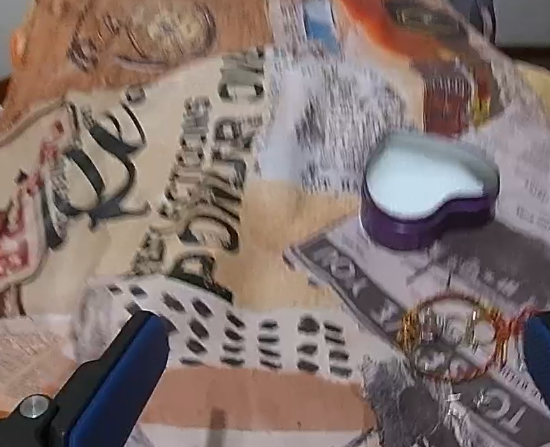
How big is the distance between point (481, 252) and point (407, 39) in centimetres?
45.6

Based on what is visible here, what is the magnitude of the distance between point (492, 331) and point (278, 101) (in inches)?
9.85

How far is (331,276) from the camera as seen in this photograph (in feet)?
0.851

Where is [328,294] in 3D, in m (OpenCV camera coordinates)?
(0.030, 0.041, 0.247)

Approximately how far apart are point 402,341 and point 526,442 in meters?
0.087

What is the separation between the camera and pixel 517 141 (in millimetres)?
339

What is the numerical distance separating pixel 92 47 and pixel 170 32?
0.112 m

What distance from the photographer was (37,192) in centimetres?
30.6

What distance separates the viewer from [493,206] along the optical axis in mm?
275

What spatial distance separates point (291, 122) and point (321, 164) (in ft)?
0.134

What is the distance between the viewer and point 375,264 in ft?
0.880

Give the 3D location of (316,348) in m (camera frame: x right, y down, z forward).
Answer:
(0.019, 0.063, 0.211)

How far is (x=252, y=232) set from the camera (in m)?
0.275

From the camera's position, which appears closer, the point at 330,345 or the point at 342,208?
the point at 330,345

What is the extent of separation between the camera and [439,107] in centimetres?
38.4

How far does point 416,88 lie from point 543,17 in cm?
175.5

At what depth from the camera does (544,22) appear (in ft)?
5.058

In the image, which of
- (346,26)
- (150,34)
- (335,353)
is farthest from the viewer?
(346,26)

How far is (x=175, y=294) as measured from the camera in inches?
8.42

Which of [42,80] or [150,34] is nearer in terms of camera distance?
[42,80]

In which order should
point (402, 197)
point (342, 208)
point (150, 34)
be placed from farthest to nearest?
point (150, 34) > point (342, 208) > point (402, 197)

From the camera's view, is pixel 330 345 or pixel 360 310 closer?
pixel 330 345

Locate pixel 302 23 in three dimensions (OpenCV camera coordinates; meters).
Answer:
(0.038, -0.337, 0.672)
